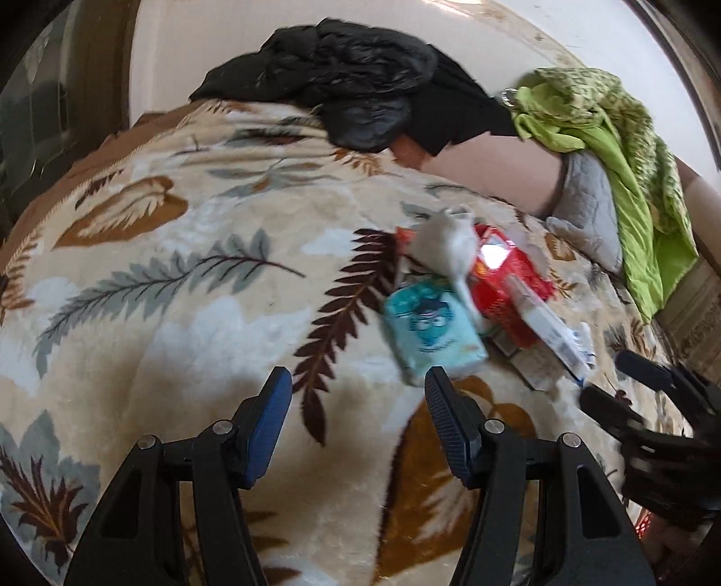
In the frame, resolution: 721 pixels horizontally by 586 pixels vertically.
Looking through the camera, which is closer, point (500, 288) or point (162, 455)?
point (162, 455)

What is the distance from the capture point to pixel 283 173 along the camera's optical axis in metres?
0.333

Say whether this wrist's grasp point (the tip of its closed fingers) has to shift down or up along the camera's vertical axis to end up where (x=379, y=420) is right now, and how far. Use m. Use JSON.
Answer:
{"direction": "down", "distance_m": 0.038}

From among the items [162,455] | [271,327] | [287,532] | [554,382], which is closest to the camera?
[162,455]

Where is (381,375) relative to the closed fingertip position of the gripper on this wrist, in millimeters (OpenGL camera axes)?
(15, -15, -50)

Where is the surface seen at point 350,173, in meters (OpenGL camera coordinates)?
(-0.013, 0.189, -0.383)

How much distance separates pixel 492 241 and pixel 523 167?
1.746 feet

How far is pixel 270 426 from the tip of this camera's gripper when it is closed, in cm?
5.4

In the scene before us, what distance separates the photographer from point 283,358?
0.548 ft

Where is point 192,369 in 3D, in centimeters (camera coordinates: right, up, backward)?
(-9.9, -4.1, -13.9)

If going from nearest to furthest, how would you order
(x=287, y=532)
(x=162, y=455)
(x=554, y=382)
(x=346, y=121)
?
(x=162, y=455)
(x=287, y=532)
(x=554, y=382)
(x=346, y=121)

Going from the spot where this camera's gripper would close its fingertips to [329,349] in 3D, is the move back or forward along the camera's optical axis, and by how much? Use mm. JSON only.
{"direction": "forward", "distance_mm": 53}

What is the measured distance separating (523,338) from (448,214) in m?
0.110

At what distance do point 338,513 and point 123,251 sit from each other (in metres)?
0.260

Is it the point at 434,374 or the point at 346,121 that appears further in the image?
the point at 346,121

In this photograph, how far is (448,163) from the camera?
54.4 centimetres

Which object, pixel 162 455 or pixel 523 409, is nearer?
pixel 162 455

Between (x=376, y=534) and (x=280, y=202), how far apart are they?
265mm

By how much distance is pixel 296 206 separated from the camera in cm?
24.3

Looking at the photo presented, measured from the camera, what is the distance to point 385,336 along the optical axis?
0.677 feet

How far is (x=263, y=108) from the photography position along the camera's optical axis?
43.5 cm

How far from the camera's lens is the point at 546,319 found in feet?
0.538

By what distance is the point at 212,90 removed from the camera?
1.387ft

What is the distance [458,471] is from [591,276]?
0.639 metres

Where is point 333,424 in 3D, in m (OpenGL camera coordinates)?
(-0.015, -0.071, -0.147)

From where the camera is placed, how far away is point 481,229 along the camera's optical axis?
21.8 cm

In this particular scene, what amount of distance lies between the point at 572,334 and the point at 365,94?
0.509 meters
